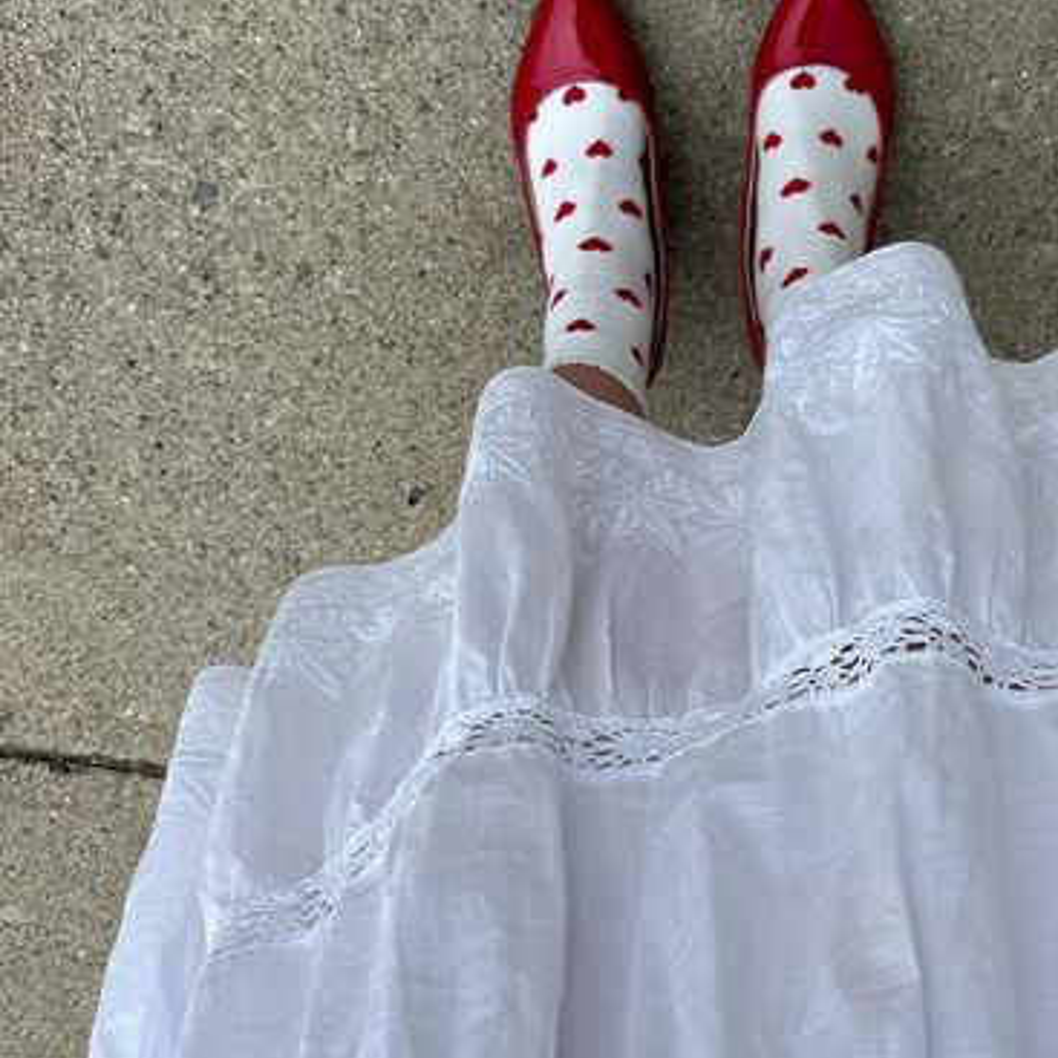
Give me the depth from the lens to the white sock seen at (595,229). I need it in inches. 50.3in
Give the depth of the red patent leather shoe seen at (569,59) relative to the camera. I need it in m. 1.259m
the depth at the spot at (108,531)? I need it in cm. 133.6cm
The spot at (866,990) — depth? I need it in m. 0.865m
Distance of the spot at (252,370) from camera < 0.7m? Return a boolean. false
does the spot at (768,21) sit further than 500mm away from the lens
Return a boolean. true
